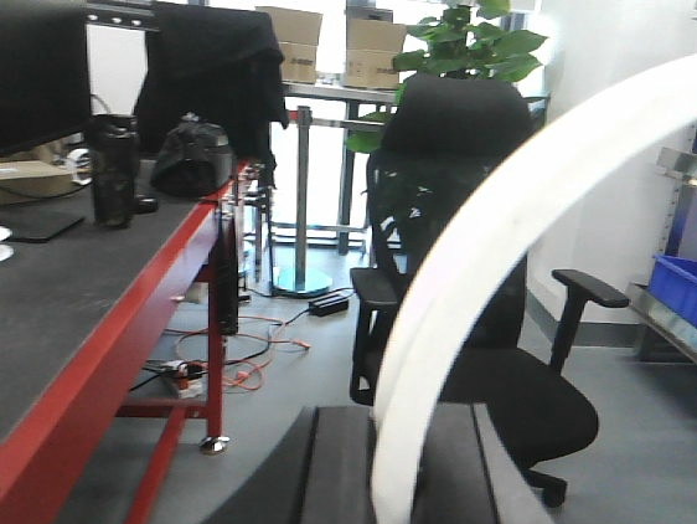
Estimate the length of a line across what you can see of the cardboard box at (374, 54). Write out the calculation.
True size ≈ 19.7 cm
Endpoints: (347, 53), (393, 55)
Size in pixels = √((393 − 347)² + (55 − 53)²) = 46 px
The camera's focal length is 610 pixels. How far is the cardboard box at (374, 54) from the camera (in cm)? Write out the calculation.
Depth = focal length × true size / size in pixels = 610 × 19.7 / 46 = 261.2 cm
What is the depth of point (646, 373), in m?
2.42
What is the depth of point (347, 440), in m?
0.09
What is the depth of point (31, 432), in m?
0.59
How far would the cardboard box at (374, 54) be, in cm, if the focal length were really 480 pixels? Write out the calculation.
Depth = focal length × true size / size in pixels = 480 × 19.7 / 46 = 205.6 cm
